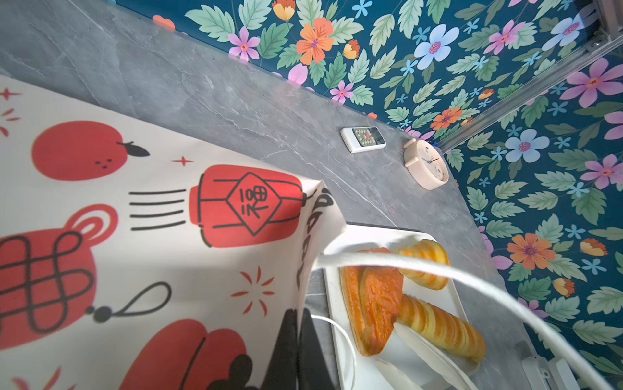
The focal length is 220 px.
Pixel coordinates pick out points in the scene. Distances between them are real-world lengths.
Going straight from the spot at pixel (341, 343) to the spot at pixel (477, 183) covers 699 millimetres.
Looking at the spot at pixel (399, 107) and the spot at pixel (294, 38), the one further back is the spot at pixel (399, 107).
Depth-wise, the spot at pixel (323, 102) exceeds the spot at pixel (335, 279) by 179 millimetres.
Taking depth into account, the spot at pixel (294, 38) and the spot at pixel (335, 279) are 414 millimetres apart.
The distance between the camera and the spot at pixel (233, 102) comes out to 350 millimetres.
